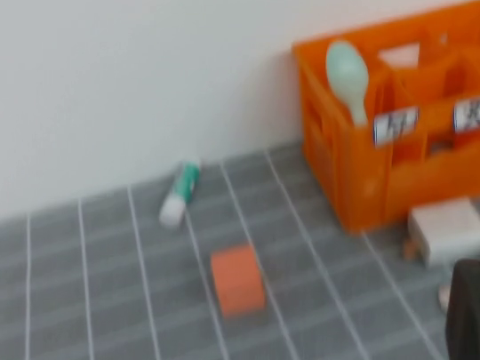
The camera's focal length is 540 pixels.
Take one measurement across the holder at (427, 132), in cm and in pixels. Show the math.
Real size ≈ 17.8 cm
Edges: (414, 15), (459, 196)
Apparent size = √((459 - 414)² + (196 - 15)²) = 187 px
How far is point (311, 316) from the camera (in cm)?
43.1
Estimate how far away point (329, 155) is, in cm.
48.3
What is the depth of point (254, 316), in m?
0.436
